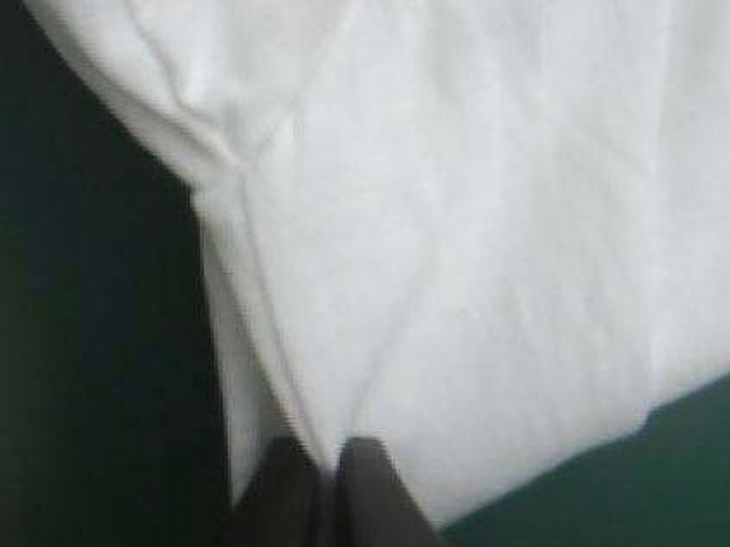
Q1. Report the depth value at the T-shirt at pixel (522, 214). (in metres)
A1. I'd estimate 0.139 metres.

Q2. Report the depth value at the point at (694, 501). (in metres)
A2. I'd estimate 0.153 metres.

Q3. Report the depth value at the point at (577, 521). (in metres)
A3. I'd estimate 0.152 metres.

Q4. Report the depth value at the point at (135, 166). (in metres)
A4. I'd estimate 0.139 metres.

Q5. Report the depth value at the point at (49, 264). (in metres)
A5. I'd estimate 0.140 metres.

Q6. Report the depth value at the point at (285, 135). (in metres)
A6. I'd estimate 0.129 metres.

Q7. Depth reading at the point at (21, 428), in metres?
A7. Roughly 0.142 metres from the viewpoint.

